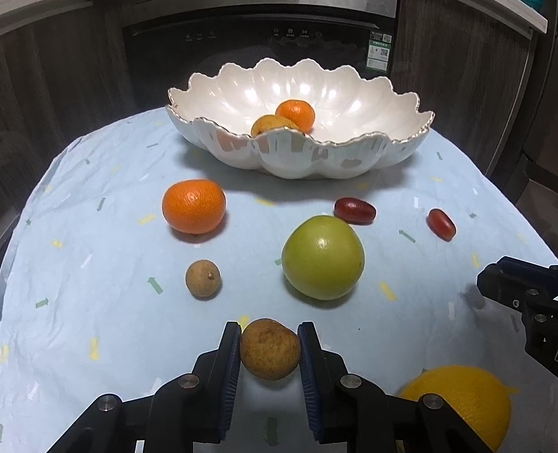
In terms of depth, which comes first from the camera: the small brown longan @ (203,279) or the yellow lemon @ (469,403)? yellow lemon
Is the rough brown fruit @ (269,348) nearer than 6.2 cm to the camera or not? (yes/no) No.
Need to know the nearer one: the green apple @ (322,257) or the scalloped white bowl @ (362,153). green apple
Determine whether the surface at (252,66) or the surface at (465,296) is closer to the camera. surface at (465,296)
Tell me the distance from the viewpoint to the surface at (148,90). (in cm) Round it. 57
